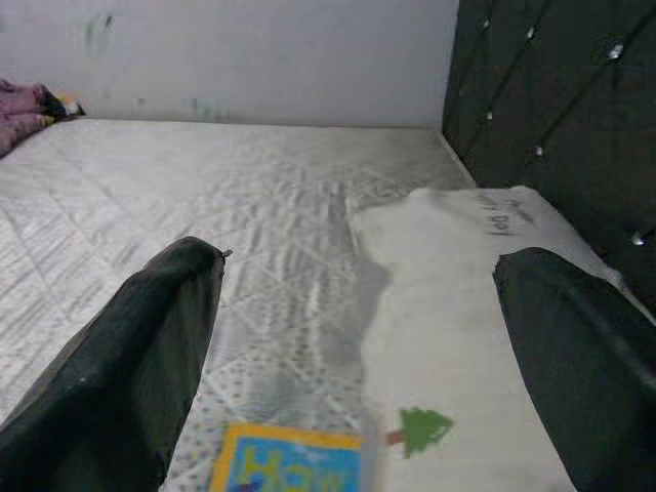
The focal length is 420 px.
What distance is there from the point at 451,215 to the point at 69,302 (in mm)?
590

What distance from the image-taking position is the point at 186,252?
3.33 inches

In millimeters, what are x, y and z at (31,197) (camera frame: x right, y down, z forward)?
(-676, -101, 953)

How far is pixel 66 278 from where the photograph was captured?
695mm

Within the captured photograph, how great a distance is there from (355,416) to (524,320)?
1.446 feet

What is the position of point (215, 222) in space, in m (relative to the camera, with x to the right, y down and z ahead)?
(-0.229, -0.038, 0.856)

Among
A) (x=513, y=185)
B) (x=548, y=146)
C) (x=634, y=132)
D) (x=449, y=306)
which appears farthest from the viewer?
(x=513, y=185)

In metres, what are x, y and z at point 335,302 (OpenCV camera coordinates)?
(0.013, 0.097, 0.659)

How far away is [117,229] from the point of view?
831 mm

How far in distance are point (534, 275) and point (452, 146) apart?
1.25 metres

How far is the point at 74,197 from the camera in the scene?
0.95 m

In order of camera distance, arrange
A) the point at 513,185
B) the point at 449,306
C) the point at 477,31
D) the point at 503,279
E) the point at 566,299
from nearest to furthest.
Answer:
the point at 566,299, the point at 503,279, the point at 449,306, the point at 513,185, the point at 477,31

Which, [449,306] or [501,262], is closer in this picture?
[501,262]

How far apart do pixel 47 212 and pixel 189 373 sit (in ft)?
3.26

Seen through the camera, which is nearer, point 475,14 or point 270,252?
point 270,252

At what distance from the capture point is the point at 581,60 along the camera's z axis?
0.61m

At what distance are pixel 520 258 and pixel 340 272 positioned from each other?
0.64 metres

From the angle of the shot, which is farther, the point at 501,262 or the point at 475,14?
the point at 475,14

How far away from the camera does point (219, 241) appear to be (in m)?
0.80

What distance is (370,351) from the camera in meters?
0.46

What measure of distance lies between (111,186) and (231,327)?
1.998 feet

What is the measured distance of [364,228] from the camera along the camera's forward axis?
659mm

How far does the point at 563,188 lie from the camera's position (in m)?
0.65
